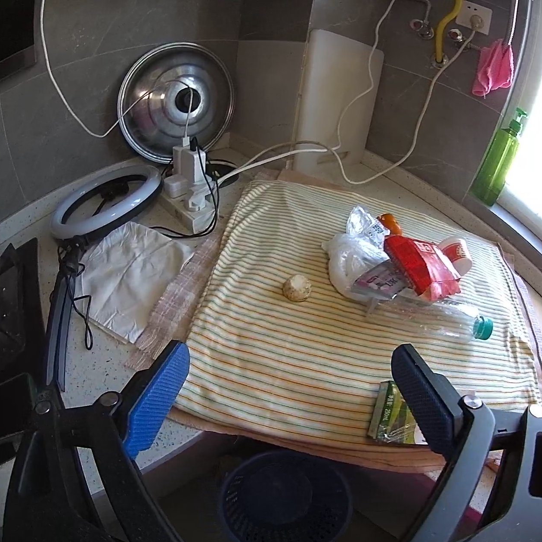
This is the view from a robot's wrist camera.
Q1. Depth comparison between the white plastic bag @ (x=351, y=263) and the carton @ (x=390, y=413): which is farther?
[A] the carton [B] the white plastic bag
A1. [B] the white plastic bag

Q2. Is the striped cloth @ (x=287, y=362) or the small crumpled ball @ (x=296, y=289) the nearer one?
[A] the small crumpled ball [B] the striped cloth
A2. [B] the striped cloth

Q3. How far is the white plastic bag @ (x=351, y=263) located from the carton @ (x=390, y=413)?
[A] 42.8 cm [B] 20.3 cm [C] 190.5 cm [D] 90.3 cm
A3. [B] 20.3 cm

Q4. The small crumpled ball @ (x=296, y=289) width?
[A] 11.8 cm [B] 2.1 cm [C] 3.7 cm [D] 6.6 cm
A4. [C] 3.7 cm

